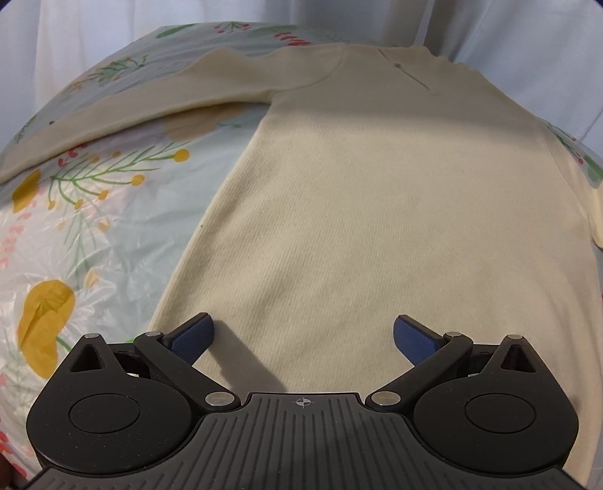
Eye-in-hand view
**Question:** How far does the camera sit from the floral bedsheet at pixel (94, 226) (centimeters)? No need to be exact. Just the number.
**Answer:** 18

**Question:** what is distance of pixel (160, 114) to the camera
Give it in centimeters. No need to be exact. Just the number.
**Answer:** 24

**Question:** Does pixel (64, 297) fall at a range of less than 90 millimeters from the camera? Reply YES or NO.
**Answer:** NO.

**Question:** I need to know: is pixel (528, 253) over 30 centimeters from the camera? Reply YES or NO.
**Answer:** NO.

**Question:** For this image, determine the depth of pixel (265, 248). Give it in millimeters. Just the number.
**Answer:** 171

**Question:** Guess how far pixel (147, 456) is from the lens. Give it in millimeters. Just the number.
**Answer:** 37

